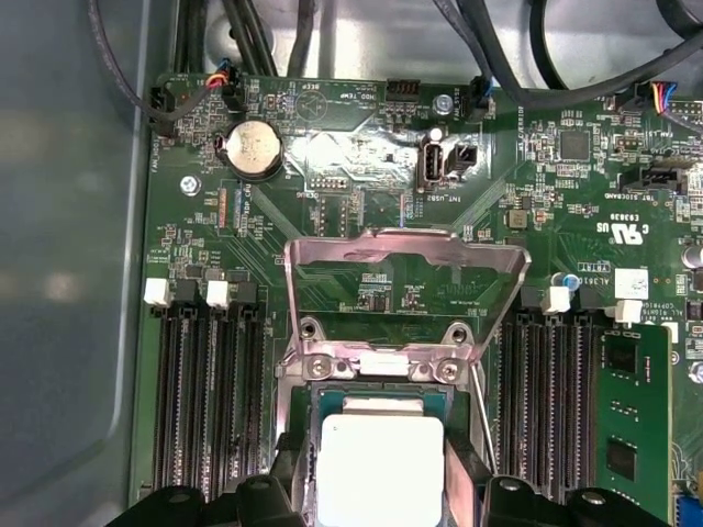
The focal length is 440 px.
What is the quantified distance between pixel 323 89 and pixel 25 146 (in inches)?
3.98

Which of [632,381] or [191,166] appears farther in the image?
[191,166]

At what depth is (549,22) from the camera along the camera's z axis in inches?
7.23

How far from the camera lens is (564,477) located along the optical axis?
156mm

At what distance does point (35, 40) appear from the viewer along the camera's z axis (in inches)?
4.07

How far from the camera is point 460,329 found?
161mm

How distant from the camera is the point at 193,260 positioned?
161 millimetres

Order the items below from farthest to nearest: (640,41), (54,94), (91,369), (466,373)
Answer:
(640,41) > (466,373) > (91,369) > (54,94)

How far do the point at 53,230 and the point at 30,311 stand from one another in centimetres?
2.2

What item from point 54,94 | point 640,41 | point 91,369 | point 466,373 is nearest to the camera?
point 54,94

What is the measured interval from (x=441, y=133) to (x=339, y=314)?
0.075 meters

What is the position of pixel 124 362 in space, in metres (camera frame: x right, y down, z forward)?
(-0.079, 0.034, 0.153)

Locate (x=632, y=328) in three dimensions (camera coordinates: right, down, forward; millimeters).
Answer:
(93, 20, 143)

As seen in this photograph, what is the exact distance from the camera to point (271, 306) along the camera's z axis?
0.528 ft

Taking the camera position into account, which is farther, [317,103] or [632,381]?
[317,103]

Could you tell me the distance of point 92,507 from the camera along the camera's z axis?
139 mm

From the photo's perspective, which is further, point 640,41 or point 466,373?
point 640,41

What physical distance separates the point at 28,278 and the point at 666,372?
0.585 ft

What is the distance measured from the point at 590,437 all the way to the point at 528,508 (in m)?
0.076

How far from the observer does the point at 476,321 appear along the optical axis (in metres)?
0.162

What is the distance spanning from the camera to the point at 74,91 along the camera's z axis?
0.120 metres

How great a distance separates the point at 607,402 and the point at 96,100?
0.636 feet

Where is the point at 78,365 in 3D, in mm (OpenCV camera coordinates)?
(-80, 29, 128)
